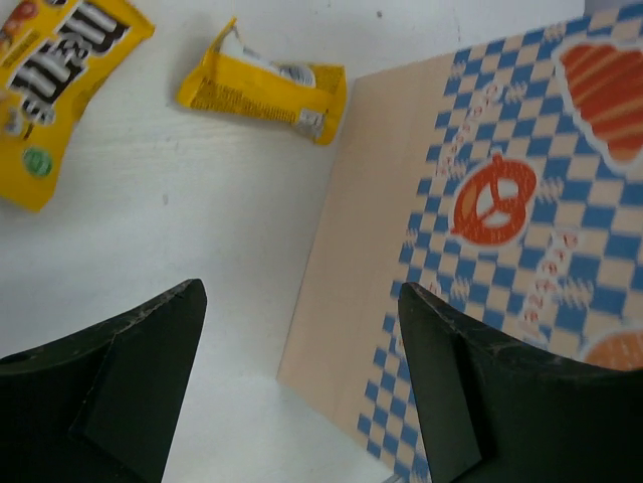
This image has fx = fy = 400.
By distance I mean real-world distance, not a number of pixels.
From the spot at 374,312 to the spot at 145,207 it is 17.3 centimeters.
The depth of the spot at 572,35 is 20.8 centimeters.
The camera is separated from the spot at 145,207 by 26.8 centimeters.
Along the camera's viewing axis, the spot at 374,312 is 27.7 centimeters out.
The depth at the spot at 395,41 is 36.8 centimeters.
Looking at the spot at 104,107 and the spot at 209,245, the one further back is the spot at 209,245.
